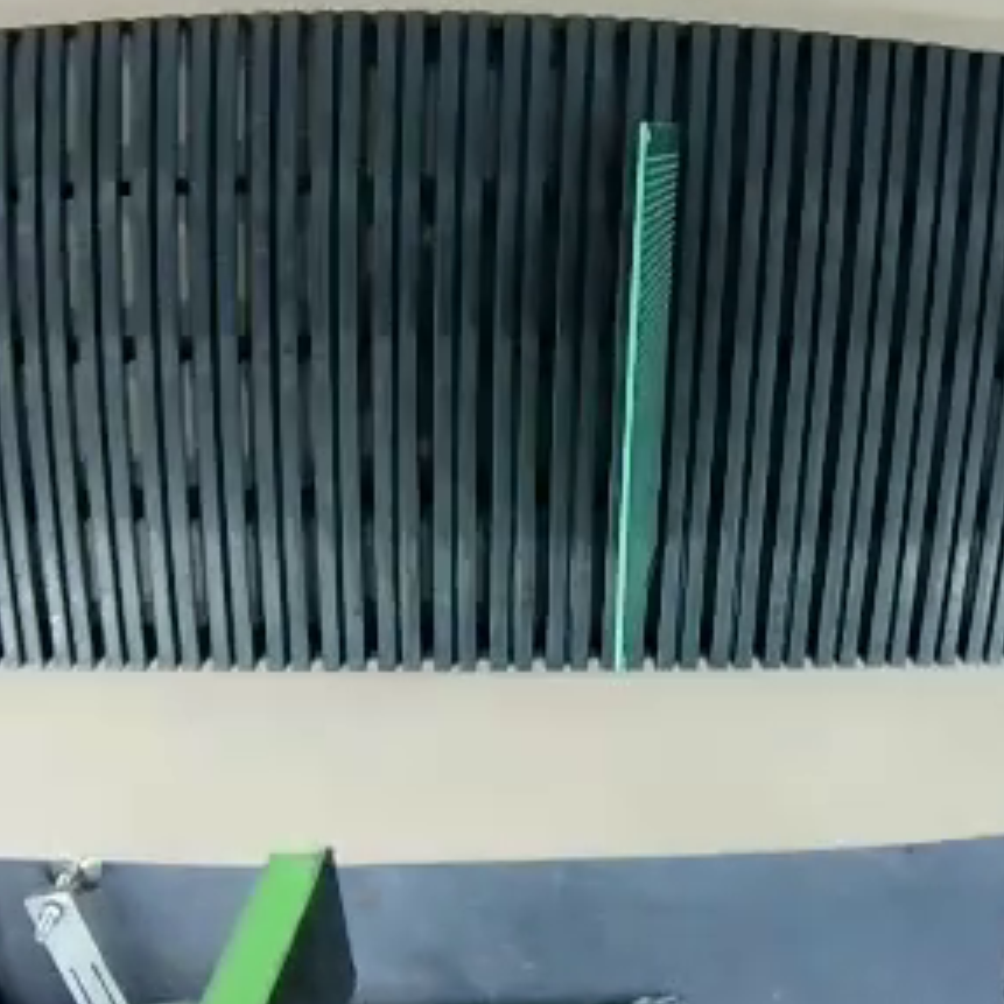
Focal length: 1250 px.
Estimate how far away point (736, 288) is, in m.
0.33
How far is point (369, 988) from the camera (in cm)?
148.1
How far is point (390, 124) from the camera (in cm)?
30.2
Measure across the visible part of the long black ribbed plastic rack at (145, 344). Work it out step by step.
Real span ≈ 17.8 cm
Opposite edges: (491, 18), (492, 665)
Span in the image = √((492 − 491)² + (665 − 18)²) = 647 px
